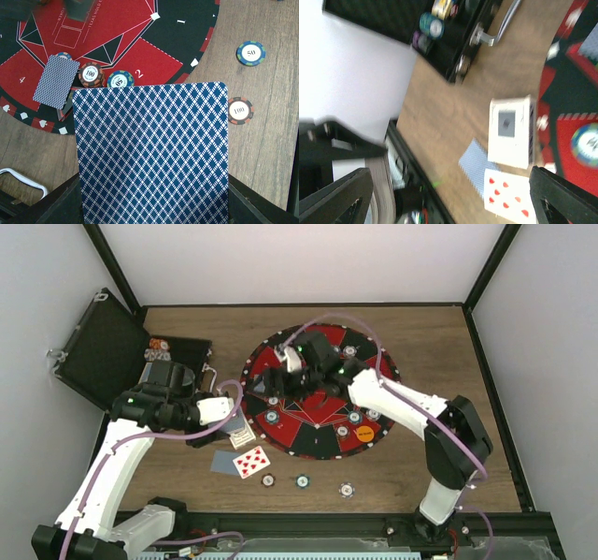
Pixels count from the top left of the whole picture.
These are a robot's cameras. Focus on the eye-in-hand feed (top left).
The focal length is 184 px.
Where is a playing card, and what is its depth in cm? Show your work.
Position in the image: (151, 153)
Edges: (77, 160), (227, 152)
Apparent span = sqrt((227 - 77)^2 + (160 - 152)^2) = 150 px
Physical span ≈ 6.0 cm
Distance = focal length * physical span / apparent span = 184 * 6.0 / 150 = 7.4 cm
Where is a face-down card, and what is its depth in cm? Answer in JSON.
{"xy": [56, 80], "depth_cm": 30.6}
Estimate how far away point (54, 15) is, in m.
0.345
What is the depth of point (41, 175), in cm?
29.8
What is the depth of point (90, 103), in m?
0.073
